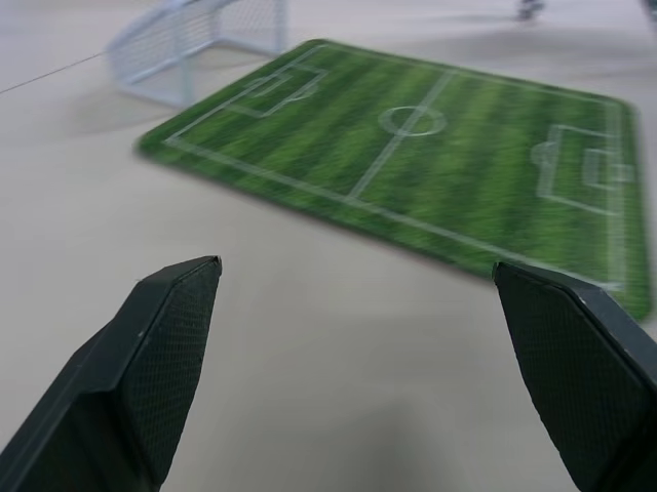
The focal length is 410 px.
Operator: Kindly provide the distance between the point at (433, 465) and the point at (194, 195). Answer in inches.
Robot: approx. 5.4 in
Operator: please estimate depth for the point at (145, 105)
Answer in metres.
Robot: approx. 0.233 m
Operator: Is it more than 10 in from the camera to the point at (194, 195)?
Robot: no
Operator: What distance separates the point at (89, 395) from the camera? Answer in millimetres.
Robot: approx. 55 mm
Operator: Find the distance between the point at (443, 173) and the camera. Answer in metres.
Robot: approx. 0.186 m
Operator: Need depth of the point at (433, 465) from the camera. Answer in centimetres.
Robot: approx. 9.5 cm
